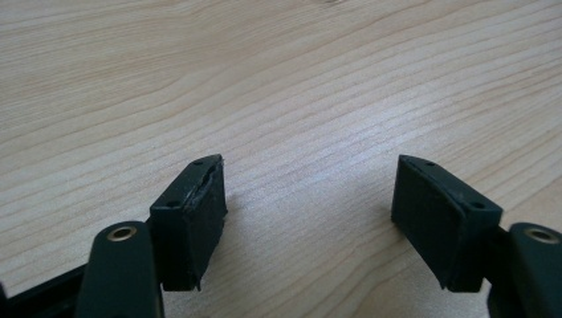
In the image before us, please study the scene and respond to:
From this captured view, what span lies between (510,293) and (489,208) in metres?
0.02

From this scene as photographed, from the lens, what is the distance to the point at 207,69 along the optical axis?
0.467 ft

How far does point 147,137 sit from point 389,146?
0.10m

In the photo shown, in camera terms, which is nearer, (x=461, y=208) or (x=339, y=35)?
(x=461, y=208)

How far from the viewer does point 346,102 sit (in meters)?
0.13

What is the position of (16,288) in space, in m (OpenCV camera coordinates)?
(-0.085, 0.042, 0.092)

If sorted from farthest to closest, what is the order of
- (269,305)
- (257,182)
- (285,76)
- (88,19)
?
1. (88,19)
2. (285,76)
3. (257,182)
4. (269,305)

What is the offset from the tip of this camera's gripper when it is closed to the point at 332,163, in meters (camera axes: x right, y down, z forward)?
(0.010, -0.005, 0.003)

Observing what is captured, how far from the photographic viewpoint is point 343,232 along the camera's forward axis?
0.10 metres

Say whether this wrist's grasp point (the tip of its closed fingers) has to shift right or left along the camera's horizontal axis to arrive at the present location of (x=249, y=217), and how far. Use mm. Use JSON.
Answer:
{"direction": "left", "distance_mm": 22}

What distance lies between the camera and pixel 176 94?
134mm

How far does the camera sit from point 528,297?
4.9 cm

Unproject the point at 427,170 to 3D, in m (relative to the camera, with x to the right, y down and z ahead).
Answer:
(0.041, 0.003, 0.080)

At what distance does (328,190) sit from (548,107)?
112 mm

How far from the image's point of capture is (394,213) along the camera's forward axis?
4.04 inches

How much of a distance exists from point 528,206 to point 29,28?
10.00 inches

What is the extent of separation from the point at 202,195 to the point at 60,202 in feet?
0.23

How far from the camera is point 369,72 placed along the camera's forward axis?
141 millimetres

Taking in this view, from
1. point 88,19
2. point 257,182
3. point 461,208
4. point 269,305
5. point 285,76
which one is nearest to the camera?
point 461,208

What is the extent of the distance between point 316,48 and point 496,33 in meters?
0.10

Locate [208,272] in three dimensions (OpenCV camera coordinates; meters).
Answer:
(-0.024, 0.038, 0.095)

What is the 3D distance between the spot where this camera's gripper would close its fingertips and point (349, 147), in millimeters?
22

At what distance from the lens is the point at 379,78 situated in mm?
139

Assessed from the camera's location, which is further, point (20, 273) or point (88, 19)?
point (88, 19)

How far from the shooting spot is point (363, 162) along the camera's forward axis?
116 millimetres

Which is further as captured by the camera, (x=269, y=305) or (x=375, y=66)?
(x=375, y=66)

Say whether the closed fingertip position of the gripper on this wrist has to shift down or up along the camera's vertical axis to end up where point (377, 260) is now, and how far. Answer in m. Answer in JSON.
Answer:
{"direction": "down", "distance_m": 0.028}
